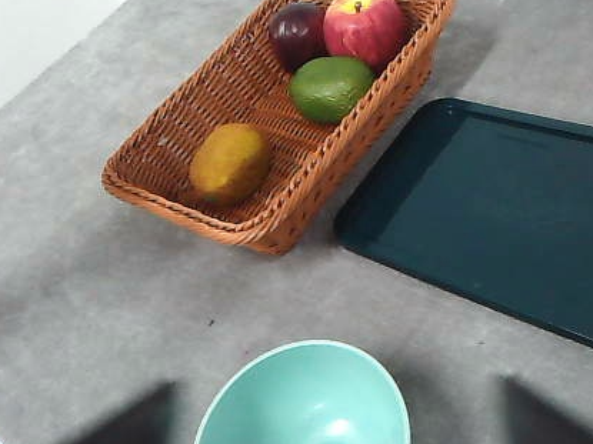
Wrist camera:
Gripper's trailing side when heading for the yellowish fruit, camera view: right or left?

right

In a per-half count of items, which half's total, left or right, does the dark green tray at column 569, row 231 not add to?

left

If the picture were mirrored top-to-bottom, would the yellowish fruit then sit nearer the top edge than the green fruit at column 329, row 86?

yes

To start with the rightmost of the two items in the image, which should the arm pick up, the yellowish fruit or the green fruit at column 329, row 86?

the green fruit

